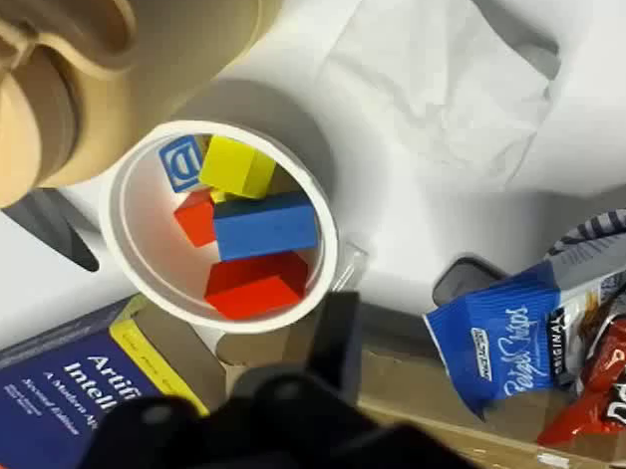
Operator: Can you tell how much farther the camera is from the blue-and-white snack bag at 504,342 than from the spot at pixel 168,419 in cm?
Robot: about 30.6 centimeters
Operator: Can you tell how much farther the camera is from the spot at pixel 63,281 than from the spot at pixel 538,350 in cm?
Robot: about 18.4 centimeters
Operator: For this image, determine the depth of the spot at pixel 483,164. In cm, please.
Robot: about 45.2 centimeters
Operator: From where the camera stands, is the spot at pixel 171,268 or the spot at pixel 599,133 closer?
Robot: the spot at pixel 599,133
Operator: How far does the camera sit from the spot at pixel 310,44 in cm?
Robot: about 45.1 centimeters
